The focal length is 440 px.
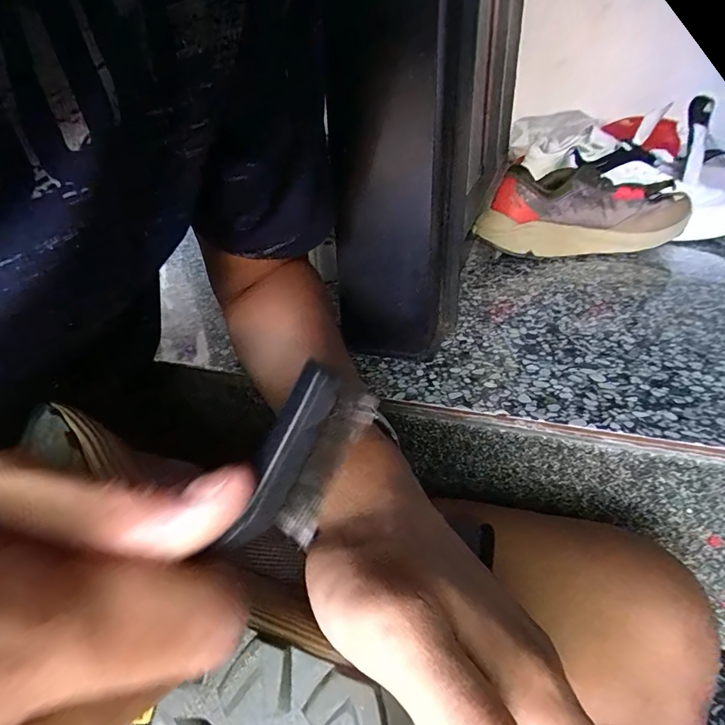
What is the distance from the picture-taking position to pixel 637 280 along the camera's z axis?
0.53 m

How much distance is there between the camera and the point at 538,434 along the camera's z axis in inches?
11.50

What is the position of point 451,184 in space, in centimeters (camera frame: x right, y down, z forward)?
(7.1, -14.3, 35.0)

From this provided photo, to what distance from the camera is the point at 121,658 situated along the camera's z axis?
0.260 feet

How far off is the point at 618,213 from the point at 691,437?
1.402ft

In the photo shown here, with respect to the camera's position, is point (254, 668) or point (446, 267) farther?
point (446, 267)

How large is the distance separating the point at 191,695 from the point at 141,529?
0.274ft

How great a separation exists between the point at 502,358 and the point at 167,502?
317 millimetres

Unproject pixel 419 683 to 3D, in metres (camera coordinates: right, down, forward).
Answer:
(0.014, 0.081, 0.110)

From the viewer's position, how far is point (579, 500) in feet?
1.00

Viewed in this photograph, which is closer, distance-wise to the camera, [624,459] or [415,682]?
[415,682]

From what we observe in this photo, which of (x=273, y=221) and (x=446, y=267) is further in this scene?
(x=446, y=267)

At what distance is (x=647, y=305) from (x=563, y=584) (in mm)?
343

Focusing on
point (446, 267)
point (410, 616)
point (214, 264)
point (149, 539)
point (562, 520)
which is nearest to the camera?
point (149, 539)

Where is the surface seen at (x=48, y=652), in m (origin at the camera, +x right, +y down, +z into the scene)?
(-0.052, 0.048, 0.073)

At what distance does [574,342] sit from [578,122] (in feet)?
4.29

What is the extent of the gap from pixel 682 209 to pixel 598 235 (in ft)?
0.34

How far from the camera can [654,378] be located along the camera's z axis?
0.33m

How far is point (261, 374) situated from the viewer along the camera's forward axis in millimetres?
291

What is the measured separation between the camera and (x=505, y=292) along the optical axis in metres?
0.50

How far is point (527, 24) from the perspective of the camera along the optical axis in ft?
5.85

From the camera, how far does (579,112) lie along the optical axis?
1390 mm

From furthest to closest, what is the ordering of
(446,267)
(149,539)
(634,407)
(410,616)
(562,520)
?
(446,267)
(634,407)
(562,520)
(410,616)
(149,539)
